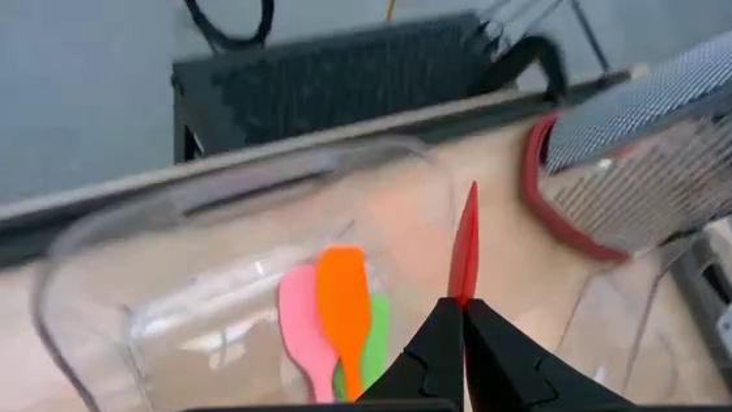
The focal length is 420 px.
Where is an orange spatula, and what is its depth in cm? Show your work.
Pixel: (340, 270)
Edge pixels: (323, 326), (370, 319)
Size in the image = sqrt((370 - 323)**2 + (326 - 319)**2) = 48 px
True size ~ 3.0 cm
Distance = focal length * true size / size in the image = 420 * 3.0 / 48 = 26.2 cm
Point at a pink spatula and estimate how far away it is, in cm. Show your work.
Pixel: (310, 351)
Edge pixels: (284, 342), (323, 332)
Size in the image = sqrt((323 - 284)**2 + (342 - 332)**2) = 40 px
True size ~ 2.4 cm
Distance = focal length * true size / size in the image = 420 * 2.4 / 40 = 25.2 cm
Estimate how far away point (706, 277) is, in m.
0.478
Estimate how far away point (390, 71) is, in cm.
70.6
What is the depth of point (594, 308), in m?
0.398
